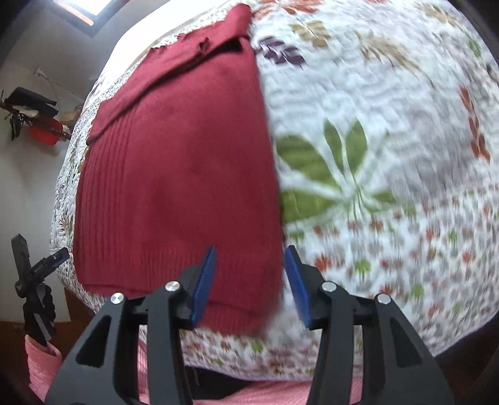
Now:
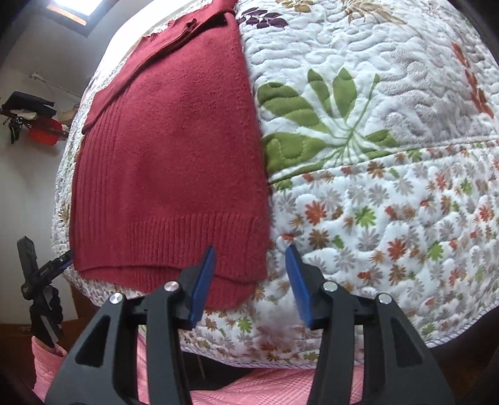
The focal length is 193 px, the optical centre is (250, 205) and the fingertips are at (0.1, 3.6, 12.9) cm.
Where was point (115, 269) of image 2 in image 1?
[127, 291]
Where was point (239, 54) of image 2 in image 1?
[257, 93]
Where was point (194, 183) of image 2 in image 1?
[210, 222]
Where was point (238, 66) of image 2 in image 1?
[256, 107]
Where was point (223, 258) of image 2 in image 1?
[239, 294]
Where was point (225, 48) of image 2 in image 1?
[242, 83]
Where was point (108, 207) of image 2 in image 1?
[117, 228]
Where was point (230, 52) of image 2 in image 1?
[247, 89]
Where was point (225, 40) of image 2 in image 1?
[242, 73]
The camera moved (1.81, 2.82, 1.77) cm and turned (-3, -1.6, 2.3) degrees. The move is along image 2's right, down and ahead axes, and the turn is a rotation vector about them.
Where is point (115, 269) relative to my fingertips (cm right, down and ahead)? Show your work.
Match in image 1: (127, 291)
Lens distortion: too large to triangulate
Depth by eye: about 20.1 cm
Right of the camera: about -18.1 cm
Down from the camera: about 8.7 cm
Offset = (right, down, depth) - fingertips = (-18.1, 8.7, 20.1) - (0.1, 3.6, 12.9) = (-18.2, 5.1, 7.2) cm
If I closed now, would that point be between the fingertips? no
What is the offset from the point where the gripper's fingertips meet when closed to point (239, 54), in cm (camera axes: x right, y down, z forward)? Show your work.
Match in image 1: (257, 93)
Lens distortion: too large to triangulate
Depth by eye: about 14.3 cm
Right of the camera: about -1.1 cm
Down from the camera: about -14.5 cm
Offset = (right, down, depth) - fingertips = (-1.1, -14.5, 14.3) - (0.1, 3.6, 12.9) = (-1.2, -18.1, 1.4) cm
If I closed now, would that point be between the fingertips? no
